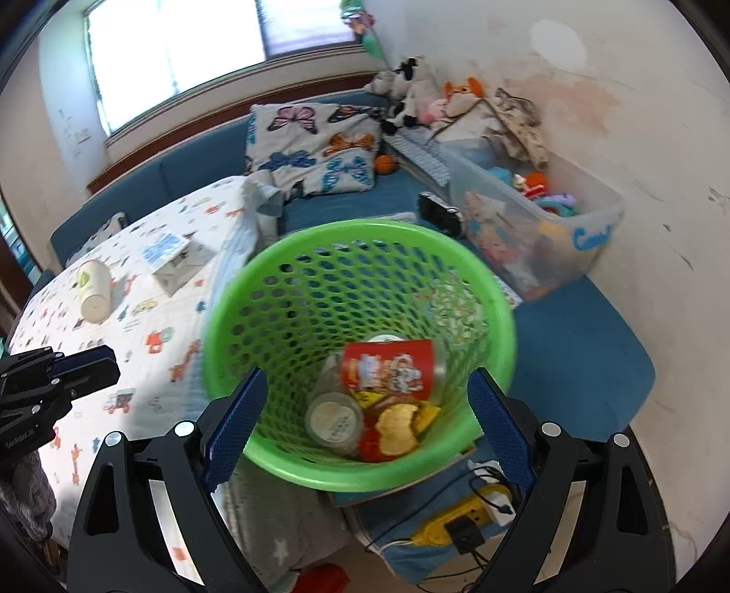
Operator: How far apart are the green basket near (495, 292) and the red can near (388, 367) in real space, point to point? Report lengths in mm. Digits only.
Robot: 146
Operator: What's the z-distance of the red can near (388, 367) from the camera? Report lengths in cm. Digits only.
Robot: 30.8
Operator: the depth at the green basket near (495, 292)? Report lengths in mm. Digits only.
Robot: 228
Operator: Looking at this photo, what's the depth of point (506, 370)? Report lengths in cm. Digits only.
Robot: 18.3
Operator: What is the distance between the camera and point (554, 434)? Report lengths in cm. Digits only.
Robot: 6.2
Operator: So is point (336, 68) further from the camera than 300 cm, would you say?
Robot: no
